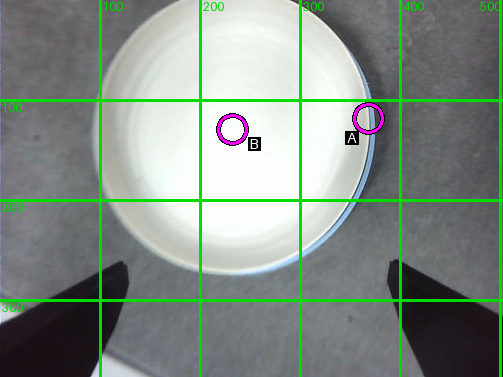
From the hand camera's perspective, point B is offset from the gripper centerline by 1.3 cm up.
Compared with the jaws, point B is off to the left.
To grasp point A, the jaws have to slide right.
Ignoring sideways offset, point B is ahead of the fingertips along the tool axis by 17.5 cm.
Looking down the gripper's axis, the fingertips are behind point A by 13.5 cm.
